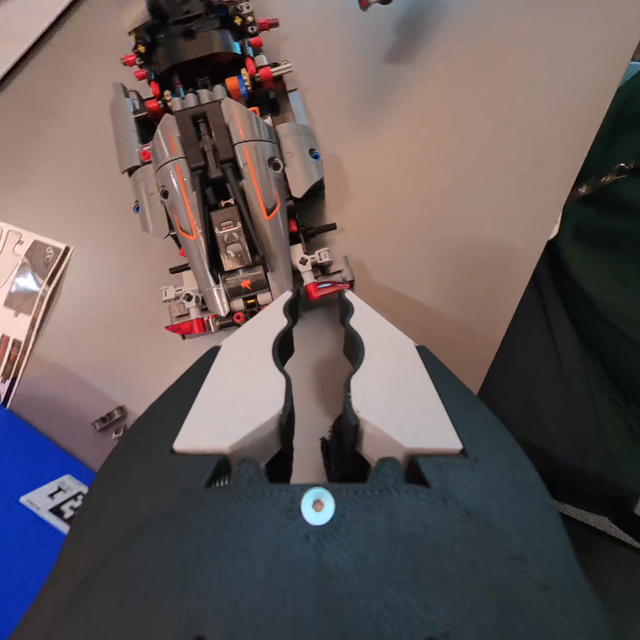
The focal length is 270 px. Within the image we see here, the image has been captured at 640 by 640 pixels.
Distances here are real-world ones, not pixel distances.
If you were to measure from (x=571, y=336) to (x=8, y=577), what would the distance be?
367 millimetres

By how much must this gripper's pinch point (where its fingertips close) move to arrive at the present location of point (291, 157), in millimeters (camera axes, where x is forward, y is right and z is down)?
(1, -16, -77)

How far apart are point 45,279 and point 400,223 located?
274 mm

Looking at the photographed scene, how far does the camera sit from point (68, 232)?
209 mm

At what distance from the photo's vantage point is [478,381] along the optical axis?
186mm

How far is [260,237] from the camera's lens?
14.8 cm

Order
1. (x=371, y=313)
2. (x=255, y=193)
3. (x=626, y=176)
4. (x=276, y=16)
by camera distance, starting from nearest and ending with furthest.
(x=371, y=313)
(x=255, y=193)
(x=626, y=176)
(x=276, y=16)

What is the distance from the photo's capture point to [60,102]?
21.7 cm

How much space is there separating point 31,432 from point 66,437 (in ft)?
0.070

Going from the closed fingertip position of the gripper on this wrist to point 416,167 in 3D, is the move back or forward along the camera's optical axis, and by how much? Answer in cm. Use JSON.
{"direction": "forward", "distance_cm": 4.7}

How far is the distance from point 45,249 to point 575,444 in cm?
46.9

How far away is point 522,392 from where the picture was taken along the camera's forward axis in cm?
24.6

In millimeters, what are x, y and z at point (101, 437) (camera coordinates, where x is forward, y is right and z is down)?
(197, -160, 86)

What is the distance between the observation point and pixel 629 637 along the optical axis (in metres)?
0.222

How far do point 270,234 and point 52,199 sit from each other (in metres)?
0.200

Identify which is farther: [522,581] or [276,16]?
[276,16]

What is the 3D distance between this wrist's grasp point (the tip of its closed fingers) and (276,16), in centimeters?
23.5

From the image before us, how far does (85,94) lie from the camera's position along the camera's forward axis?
0.709 ft

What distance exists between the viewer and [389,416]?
0.229 ft

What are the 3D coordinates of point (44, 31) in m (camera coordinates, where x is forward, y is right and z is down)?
(0.220, -0.226, -0.237)

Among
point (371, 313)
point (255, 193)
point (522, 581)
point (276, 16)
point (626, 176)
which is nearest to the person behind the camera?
point (522, 581)

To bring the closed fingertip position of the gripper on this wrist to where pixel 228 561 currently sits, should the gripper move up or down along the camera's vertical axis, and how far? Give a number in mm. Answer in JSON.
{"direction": "down", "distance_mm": 54}

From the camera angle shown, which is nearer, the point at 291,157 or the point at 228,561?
the point at 228,561

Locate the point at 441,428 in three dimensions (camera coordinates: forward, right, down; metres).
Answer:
(0.067, 0.030, 0.027)

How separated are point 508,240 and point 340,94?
0.166 meters

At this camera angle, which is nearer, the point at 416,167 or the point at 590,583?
the point at 416,167

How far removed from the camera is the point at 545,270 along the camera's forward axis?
0.226 metres
